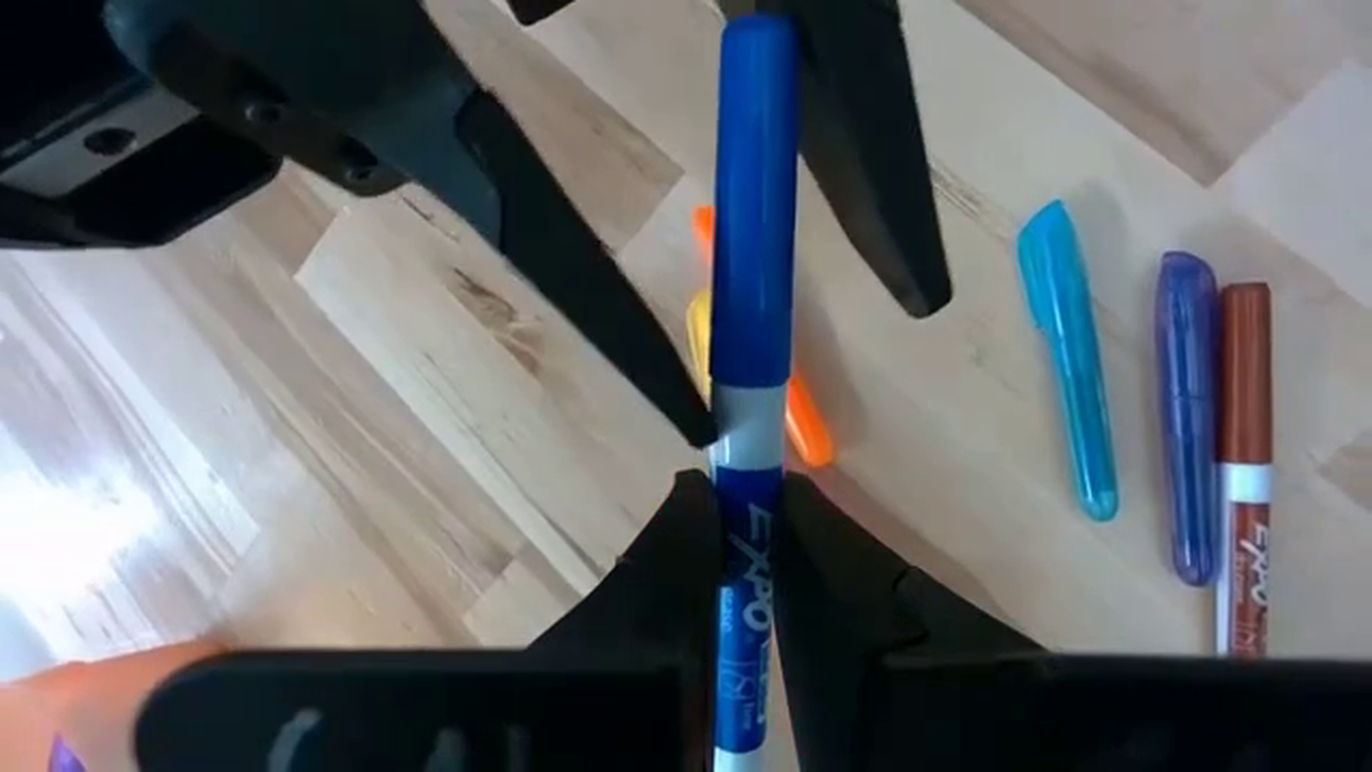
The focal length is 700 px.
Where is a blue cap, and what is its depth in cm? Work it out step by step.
Position in the image: (1051, 249)
Edges: (1040, 212), (1107, 518)
Apparent size = √((1107 - 1040)² + (518 - 212)²) = 313 px
Real size ≈ 8.7 cm
Distance = focal length × real size / apparent size = 700 × 8.7 / 313 = 19.5 cm
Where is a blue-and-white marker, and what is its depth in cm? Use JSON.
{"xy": [759, 63], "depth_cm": 8.8}
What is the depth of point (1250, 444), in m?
0.177
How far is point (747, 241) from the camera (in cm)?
9.2
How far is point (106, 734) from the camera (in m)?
0.254
